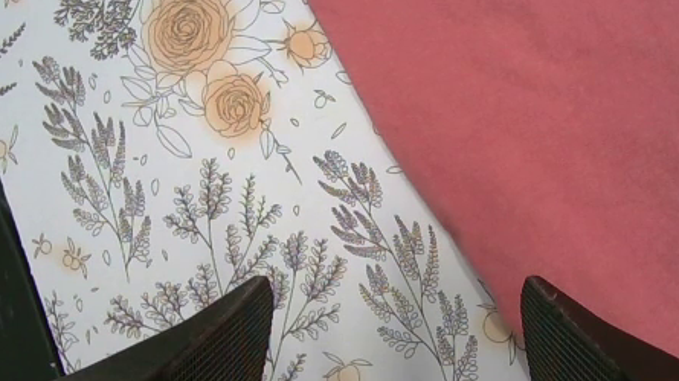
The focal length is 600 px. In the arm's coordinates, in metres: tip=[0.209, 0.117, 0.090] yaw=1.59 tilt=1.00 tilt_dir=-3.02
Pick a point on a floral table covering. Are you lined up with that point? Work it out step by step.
Floral table covering: at (215, 192)
Spot straight below the gripper: (433, 289)
Error right in the image ≈ -0.089 m
Error up in the image ≈ 0.040 m
Image right, in the arm's axes = (cos(yaw), sin(yaw)) = (cos(1.59), sin(1.59)) = (-0.019, 1.000)
Image up, in the arm's axes = (-sin(yaw), cos(yaw)) = (-1.000, -0.019)
Move = error right * image right + error up * image up = -0.089 * (-0.019, 1.000) + 0.040 * (-1.000, -0.019) = (-0.038, -0.090) m
Goal = tip + move = (0.209, 0.117) + (-0.038, -0.090) = (0.171, 0.027) m
Distance to move = sqrt((-0.038)^2 + (-0.090)^2) = 0.098 m
Lined up (within 0.02 m)? 0.098 >= 0.02, so no
